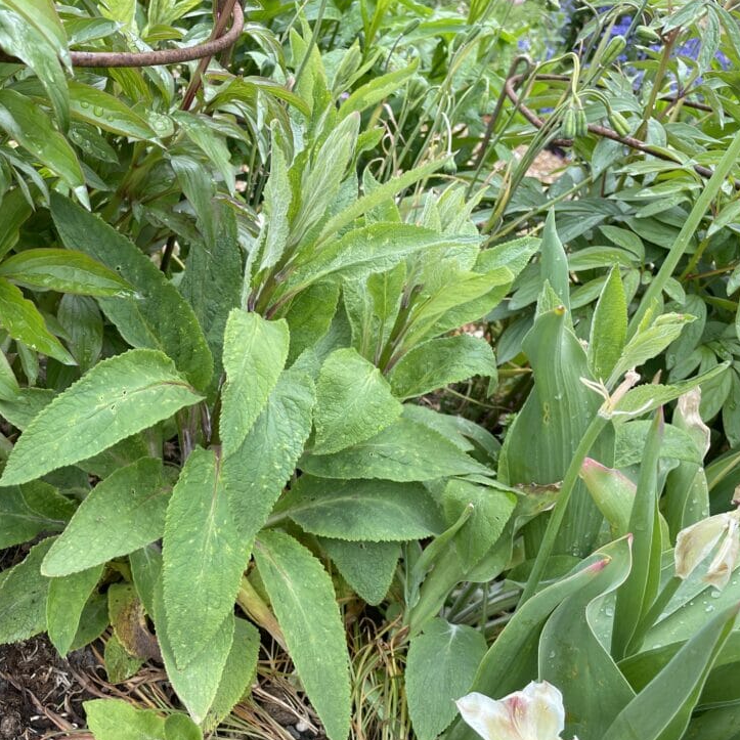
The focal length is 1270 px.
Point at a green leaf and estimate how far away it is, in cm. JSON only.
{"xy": [229, 514], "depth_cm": 87.6}
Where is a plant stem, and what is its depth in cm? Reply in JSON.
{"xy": [561, 507], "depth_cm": 83.3}
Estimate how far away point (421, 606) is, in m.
1.00
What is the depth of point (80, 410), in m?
0.85
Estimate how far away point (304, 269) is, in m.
0.91
